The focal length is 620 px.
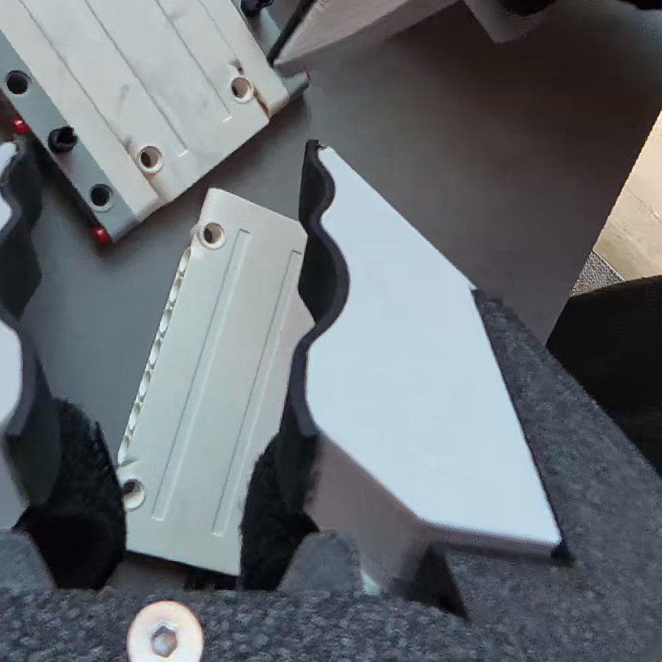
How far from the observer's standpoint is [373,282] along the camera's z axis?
99 millimetres

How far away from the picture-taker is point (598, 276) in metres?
1.360

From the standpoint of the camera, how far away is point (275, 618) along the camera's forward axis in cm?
5.7

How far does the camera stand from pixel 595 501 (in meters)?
0.078

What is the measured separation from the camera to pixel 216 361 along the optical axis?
0.512 feet

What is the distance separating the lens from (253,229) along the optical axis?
161 mm

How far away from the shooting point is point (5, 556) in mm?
57
